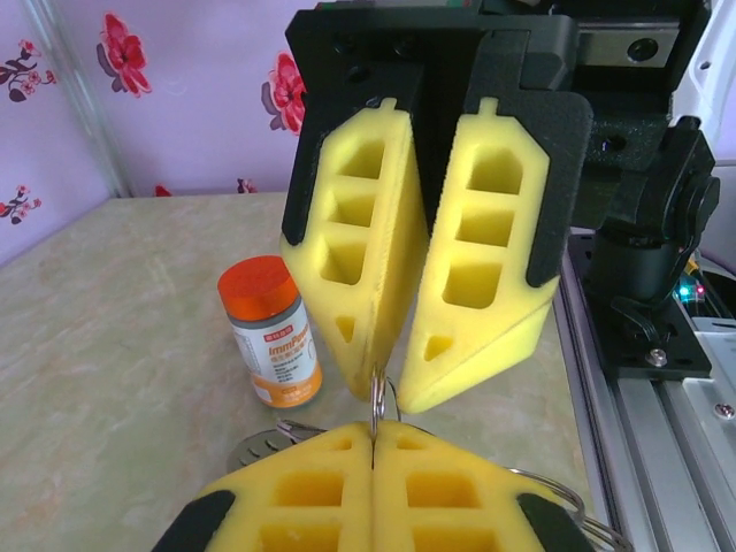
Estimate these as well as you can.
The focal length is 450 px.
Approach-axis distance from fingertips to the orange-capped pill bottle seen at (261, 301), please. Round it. ~7 in
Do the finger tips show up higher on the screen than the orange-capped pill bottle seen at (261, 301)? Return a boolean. False
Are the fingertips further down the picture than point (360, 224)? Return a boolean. True
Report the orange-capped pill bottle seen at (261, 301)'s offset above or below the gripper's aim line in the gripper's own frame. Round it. 3 in down
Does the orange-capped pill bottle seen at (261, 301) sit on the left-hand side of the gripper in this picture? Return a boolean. True
